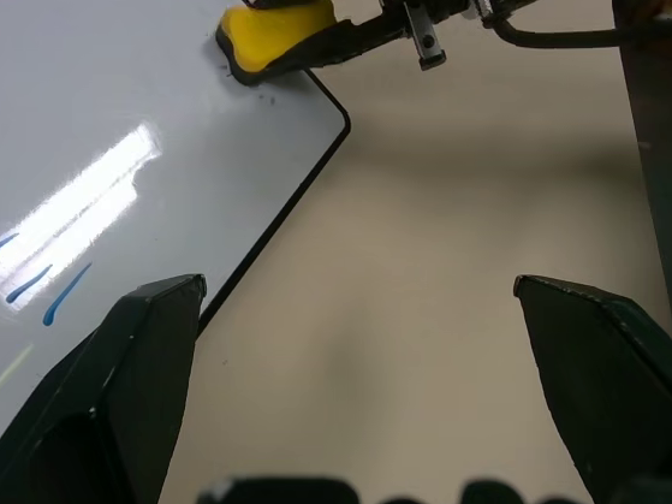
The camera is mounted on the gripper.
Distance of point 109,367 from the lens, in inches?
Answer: ~2.4 inches.
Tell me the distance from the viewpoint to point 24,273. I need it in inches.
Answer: ~6.2 inches.
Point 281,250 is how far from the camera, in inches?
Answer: ~9.5 inches.
